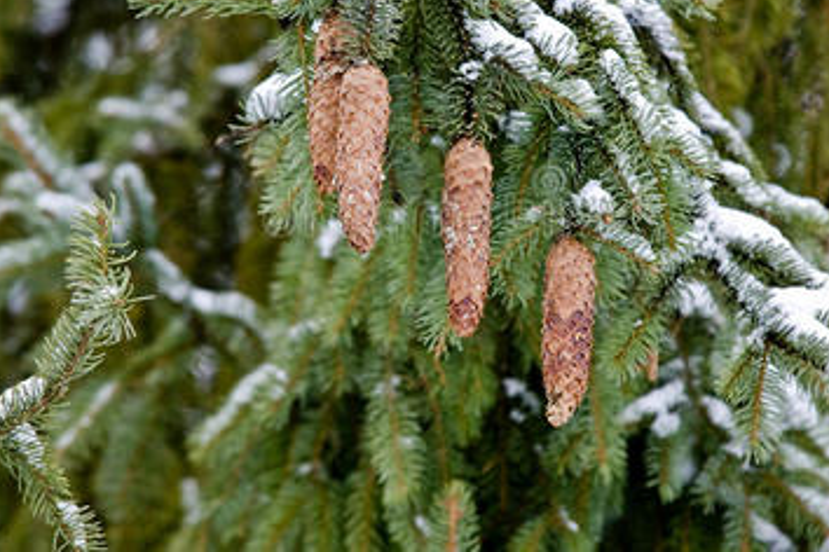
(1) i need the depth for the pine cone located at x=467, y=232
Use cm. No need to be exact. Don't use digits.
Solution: Ninety-four centimetres.
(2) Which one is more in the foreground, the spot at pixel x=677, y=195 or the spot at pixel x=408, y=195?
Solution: The spot at pixel x=677, y=195.
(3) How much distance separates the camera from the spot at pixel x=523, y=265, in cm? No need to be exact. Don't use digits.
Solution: One hundred twelve centimetres.
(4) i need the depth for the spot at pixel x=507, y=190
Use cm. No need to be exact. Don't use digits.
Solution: One hundred eight centimetres.
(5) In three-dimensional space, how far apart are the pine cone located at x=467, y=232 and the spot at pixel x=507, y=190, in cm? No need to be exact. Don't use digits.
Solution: Fifteen centimetres.
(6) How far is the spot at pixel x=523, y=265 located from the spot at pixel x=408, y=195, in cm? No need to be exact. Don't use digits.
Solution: Twelve centimetres.
